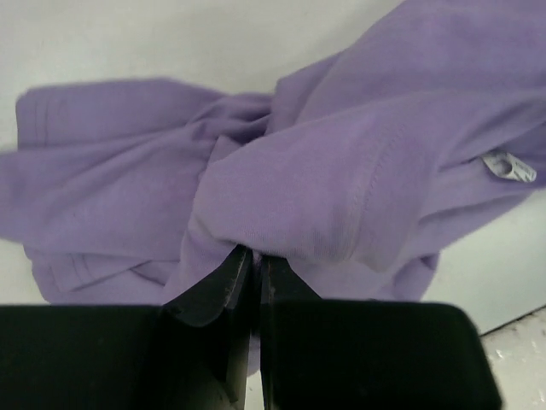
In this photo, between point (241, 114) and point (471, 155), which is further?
point (241, 114)

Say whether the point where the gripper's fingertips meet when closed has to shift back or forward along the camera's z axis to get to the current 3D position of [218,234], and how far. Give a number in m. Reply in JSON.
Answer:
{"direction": "back", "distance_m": 0.032}

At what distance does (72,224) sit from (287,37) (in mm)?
210

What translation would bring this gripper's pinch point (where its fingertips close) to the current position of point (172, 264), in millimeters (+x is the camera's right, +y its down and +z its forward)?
(-60, 19, 75)

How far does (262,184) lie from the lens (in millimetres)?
121

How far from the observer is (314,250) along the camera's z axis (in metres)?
0.121

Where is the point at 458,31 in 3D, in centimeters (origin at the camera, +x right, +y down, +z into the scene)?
(9.8, -9.3, 17.1)

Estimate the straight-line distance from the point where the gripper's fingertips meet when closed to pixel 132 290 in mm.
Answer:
117

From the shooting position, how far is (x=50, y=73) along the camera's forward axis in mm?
235

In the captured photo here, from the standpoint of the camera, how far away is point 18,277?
23.5 centimetres

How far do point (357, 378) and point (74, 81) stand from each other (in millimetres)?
278

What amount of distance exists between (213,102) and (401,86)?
0.136m

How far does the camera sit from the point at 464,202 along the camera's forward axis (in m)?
0.192

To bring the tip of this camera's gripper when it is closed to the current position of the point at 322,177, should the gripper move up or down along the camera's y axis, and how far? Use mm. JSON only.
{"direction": "up", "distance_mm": 29}

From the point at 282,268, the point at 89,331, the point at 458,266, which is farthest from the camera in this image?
the point at 458,266

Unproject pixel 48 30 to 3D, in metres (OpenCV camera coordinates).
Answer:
(-0.157, -0.128, 0.234)

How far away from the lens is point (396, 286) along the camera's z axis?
25.5cm

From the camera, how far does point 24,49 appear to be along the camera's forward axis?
232mm

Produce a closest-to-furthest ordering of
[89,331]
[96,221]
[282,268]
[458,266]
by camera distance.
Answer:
[89,331], [282,268], [96,221], [458,266]

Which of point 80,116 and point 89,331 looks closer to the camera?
point 89,331

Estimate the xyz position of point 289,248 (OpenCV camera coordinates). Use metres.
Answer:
(0.007, 0.013, 0.116)

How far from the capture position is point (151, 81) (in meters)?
0.243

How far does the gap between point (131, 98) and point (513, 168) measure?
0.815ft

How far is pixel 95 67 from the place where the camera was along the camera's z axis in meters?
0.240

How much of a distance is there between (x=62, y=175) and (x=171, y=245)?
84 mm

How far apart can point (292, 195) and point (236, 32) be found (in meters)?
0.193

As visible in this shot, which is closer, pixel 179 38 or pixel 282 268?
pixel 282 268
